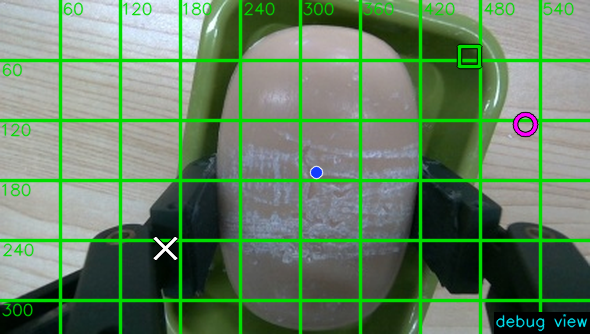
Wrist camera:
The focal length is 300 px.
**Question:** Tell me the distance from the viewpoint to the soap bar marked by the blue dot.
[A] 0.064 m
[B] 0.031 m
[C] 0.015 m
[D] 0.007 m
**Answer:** [A] 0.064 m

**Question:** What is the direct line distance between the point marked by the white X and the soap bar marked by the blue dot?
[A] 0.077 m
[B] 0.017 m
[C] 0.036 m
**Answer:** [C] 0.036 m

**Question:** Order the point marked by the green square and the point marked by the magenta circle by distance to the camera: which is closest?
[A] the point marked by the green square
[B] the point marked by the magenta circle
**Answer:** [A] the point marked by the green square

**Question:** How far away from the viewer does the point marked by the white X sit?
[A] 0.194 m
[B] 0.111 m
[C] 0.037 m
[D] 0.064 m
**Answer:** [D] 0.064 m

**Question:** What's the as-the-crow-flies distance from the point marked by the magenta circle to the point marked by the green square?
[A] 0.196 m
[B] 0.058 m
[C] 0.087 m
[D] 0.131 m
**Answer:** [B] 0.058 m

